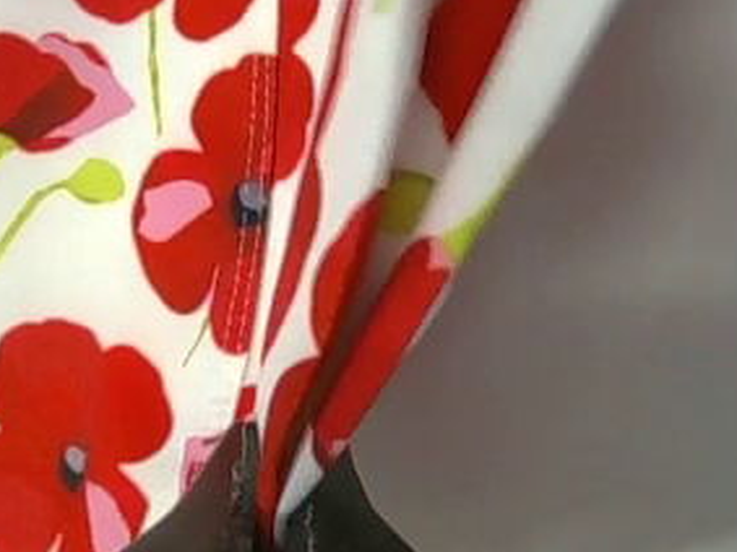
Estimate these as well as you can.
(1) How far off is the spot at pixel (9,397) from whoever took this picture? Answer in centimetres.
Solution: about 23.0 centimetres
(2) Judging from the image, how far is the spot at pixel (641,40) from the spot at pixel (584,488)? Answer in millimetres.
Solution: about 81 millimetres
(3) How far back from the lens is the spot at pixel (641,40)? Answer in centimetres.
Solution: about 18.1 centimetres
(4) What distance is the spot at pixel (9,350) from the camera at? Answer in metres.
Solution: about 0.230 metres
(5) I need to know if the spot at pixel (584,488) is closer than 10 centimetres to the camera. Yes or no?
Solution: no
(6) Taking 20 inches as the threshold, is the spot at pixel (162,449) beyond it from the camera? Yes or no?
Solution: no
